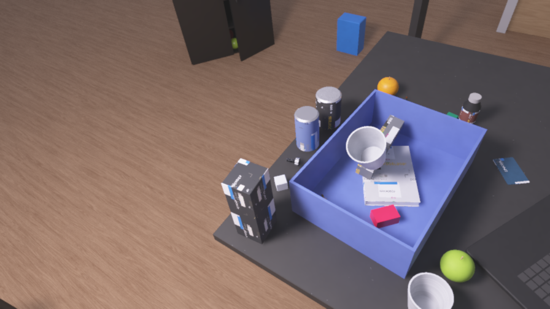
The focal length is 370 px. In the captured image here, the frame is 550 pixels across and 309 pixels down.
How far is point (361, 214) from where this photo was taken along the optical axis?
896mm

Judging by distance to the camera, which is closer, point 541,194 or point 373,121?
point 541,194

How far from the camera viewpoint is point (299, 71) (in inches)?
98.10

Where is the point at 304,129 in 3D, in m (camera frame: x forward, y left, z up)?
(0.988, -0.080, 0.069)

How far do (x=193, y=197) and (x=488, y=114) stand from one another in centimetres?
133.5

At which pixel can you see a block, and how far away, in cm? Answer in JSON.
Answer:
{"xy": [385, 216], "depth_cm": 85.3}

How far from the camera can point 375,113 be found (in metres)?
1.079

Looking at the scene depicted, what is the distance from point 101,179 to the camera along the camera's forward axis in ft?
6.539

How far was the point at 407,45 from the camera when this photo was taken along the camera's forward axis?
4.513 feet

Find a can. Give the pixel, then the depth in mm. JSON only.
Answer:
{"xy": [329, 106], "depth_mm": 1042}

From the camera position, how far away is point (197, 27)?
2480 mm

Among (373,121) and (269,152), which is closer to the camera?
(373,121)

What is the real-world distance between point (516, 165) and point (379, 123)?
0.369 metres

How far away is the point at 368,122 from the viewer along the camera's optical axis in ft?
3.578

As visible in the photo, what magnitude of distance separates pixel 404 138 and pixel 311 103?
1237 mm

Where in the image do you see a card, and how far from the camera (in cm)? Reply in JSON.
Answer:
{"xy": [511, 171], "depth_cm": 94.3}

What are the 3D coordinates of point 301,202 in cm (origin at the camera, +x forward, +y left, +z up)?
(86.4, -6.3, -11.4)

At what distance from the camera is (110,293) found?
154.4cm

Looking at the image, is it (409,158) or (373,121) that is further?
(373,121)

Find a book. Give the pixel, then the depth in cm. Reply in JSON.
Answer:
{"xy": [393, 181], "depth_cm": 93.3}

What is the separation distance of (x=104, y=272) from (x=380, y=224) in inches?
51.27
